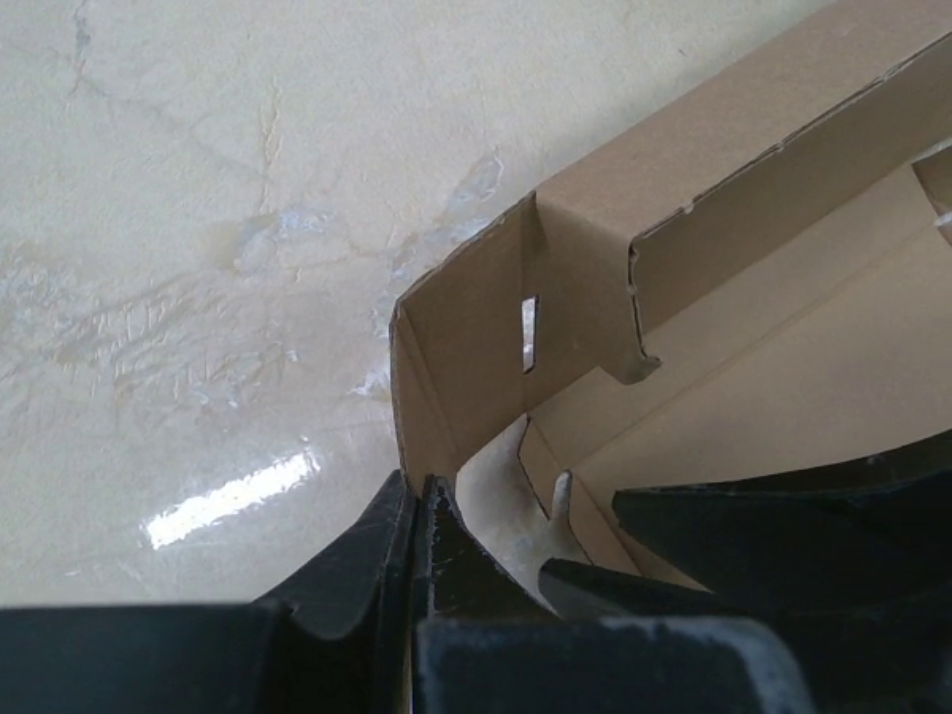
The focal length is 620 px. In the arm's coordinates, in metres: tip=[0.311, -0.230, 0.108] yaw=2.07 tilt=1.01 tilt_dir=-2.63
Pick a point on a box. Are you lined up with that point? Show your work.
Box: at (732, 276)
Spot straight below the gripper: (436, 490)
Offset right in the image ≈ 0.118 m
Offset up in the image ≈ 0.083 m
Image right, in the arm's axes = (cos(yaw), sin(yaw)) = (cos(2.07), sin(2.07)) = (-0.479, 0.878)
Image up, in the arm's axes = (-sin(yaw), cos(yaw)) = (-0.878, -0.479)
Move = offset right × image right + offset up × image up = 0.118 × (-0.479, 0.878) + 0.083 × (-0.878, -0.479) = (-0.129, 0.064) m
Target = tip + move = (0.311, -0.230) + (-0.129, 0.064) = (0.182, -0.166) m
Distance to move = √((-0.129)² + 0.064²) = 0.144 m
Lined up (within 0.02 m)? 0.144 ≥ 0.02, so no
